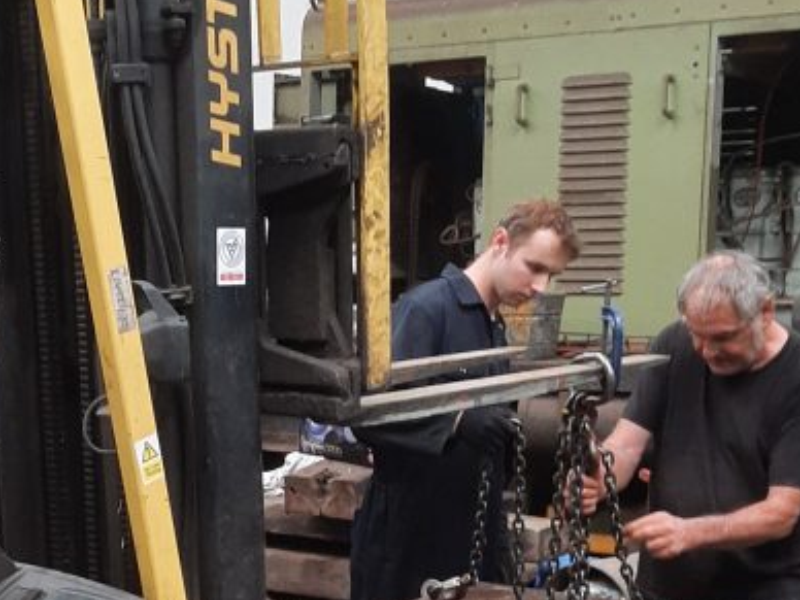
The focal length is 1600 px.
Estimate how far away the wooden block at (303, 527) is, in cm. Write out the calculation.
Edges: (264, 526), (351, 533)
Real size ≈ 37.2 cm
Apparent size = sqrt((351 - 264)^2 + (533 - 526)^2) = 87 px
Distance = focal length * real size / apparent size = 1600 * 37.2 / 87 = 684.1 cm
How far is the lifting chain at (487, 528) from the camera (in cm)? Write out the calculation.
Edges: (494, 461), (482, 582)
Real size ≈ 32.4 cm
Apparent size = sqrt((494 - 482)^2 + (582 - 461)^2) = 122 px
Distance = focal length * real size / apparent size = 1600 * 32.4 / 122 = 424.9 cm
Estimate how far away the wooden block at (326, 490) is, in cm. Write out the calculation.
Edges: (282, 490), (365, 490)
Real size ≈ 34.2 cm
Apparent size = 365 - 282 = 83 px
Distance = focal length * real size / apparent size = 1600 * 34.2 / 83 = 659.3 cm
